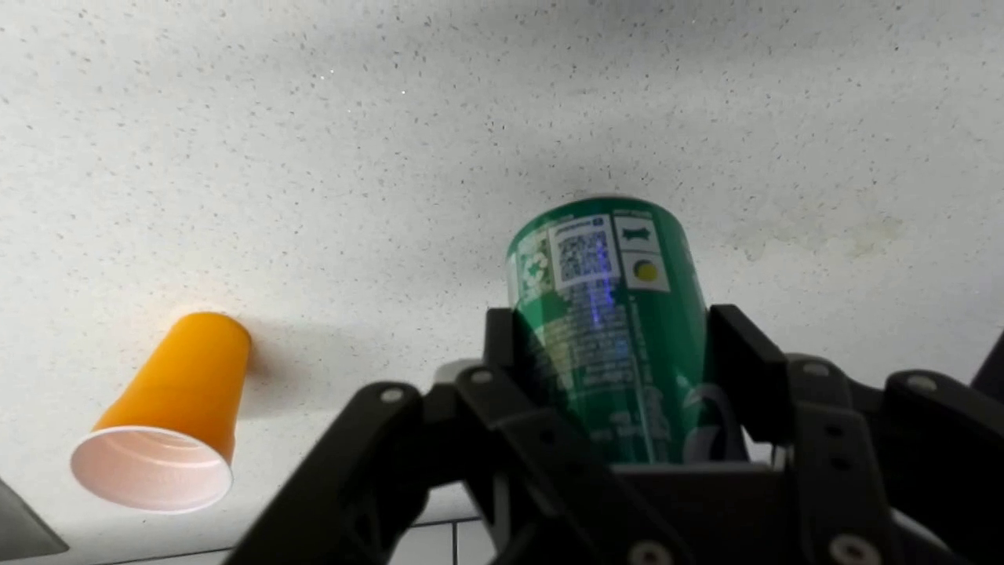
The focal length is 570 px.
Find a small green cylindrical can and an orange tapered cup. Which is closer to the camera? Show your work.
Small green cylindrical can: at (604, 258), depth ~ 15.1 cm
Orange tapered cup: at (183, 377), depth ~ 37.0 cm
Compare the depths: 15.1 < 37.0
Answer: small green cylindrical can
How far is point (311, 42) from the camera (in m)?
0.320
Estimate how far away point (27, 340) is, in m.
0.430
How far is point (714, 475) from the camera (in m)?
0.094
